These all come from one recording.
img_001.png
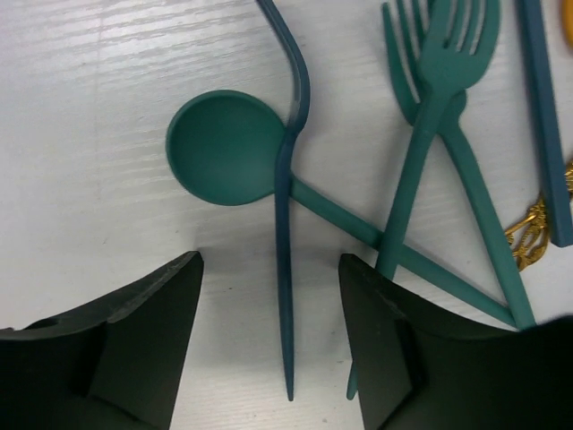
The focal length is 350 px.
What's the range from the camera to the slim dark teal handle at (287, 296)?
The slim dark teal handle at (287, 296) sits about 15.3 centimetres away.

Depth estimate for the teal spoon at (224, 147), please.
Somewhere near 12.4 centimetres.

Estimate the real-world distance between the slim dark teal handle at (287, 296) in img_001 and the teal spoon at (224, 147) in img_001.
I'd say 7.0 centimetres.

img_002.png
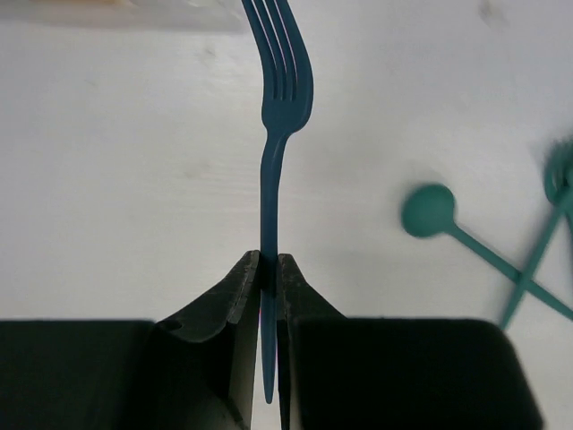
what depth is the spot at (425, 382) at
Its depth is about 3.0 centimetres.

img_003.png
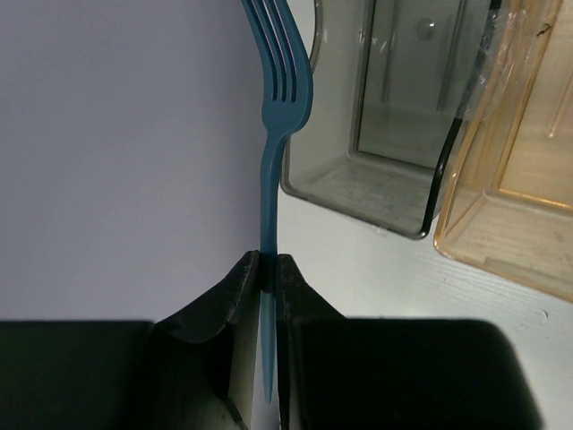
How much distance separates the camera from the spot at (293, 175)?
Approximately 18.5 centimetres.

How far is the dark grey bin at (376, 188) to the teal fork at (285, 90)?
About 8.8 centimetres apart.

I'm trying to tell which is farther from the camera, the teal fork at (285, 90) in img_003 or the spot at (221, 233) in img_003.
The spot at (221, 233) in img_003, I'd say.

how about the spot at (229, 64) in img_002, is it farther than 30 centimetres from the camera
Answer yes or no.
no

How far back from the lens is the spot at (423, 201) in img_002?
25.1 centimetres or so.

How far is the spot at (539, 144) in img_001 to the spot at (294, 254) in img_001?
It's about 10.3 centimetres.

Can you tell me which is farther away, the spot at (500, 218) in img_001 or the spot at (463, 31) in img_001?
I'd go with the spot at (500, 218) in img_001.

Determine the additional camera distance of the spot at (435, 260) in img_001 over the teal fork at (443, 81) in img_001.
Just about 3.3 centimetres.

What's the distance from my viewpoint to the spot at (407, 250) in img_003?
Approximately 23.0 centimetres.

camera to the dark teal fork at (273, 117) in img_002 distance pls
Approximately 12.4 centimetres.

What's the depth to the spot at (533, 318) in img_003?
19.3 centimetres from the camera.

